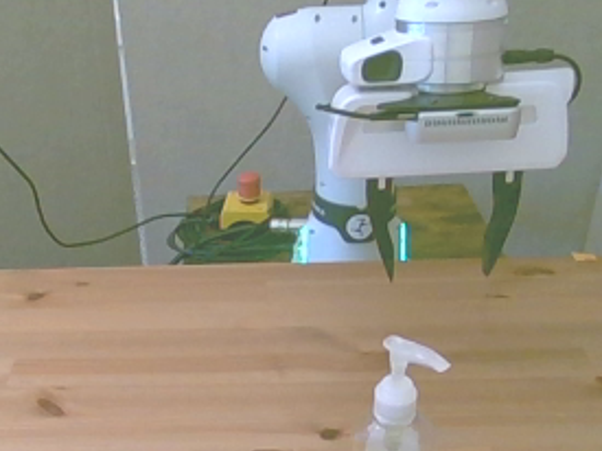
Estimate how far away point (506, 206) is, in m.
0.736
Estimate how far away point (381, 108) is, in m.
0.692
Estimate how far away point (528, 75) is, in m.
0.691
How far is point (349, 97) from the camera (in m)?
0.684
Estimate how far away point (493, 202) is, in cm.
73.4
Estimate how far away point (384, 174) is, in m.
0.719
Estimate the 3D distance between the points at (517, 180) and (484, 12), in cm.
14.9
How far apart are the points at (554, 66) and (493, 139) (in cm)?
7.2
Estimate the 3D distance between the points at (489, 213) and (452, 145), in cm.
7.7
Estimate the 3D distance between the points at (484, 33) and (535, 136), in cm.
10.3
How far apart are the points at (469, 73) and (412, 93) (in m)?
0.047
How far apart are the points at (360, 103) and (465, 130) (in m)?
0.091
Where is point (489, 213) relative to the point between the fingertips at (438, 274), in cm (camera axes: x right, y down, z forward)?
3.6, -5.1, -3.1
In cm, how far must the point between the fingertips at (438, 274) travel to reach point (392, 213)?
7.9
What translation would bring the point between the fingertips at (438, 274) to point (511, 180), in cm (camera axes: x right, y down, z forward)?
4.8, -7.6, -5.1
